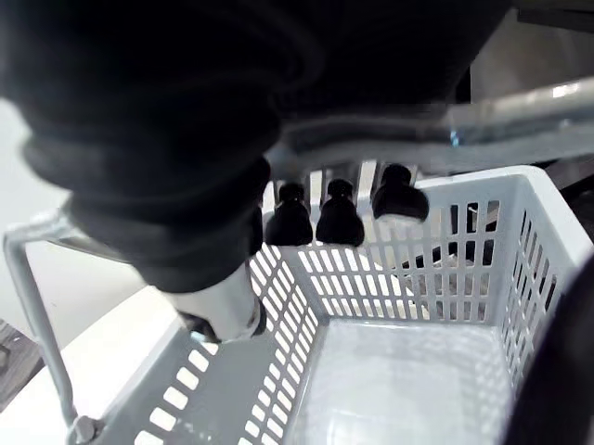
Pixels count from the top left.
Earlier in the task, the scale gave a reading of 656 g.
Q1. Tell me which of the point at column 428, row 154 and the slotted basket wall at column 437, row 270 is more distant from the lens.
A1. the slotted basket wall at column 437, row 270

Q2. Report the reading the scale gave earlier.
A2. The scale gave a reading of 656 g.

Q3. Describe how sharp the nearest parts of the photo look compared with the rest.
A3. The nearest dark parts at the top are blurry, while the scene farther away is somewhat clearer.

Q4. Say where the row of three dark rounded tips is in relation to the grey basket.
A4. The three dark rounded tips are above the grey basket, in front of its slotted back wall.

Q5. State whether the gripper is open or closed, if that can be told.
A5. It can't be told for certain, because the gripper's parts are blurry and only partly in view.

